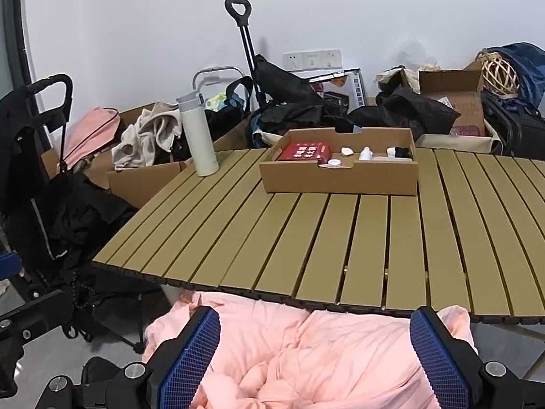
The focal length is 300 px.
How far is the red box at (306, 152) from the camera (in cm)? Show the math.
Real size ≈ 11.6 cm
Opposite edges: (281, 152), (330, 152)
Apparent size = 330 - 281 = 49 px
Distance = focal length · real size / apparent size = 300 · 11.6 / 49 = 71.0 cm
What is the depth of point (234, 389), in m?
0.210
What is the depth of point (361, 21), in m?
0.979
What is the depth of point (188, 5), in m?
1.014
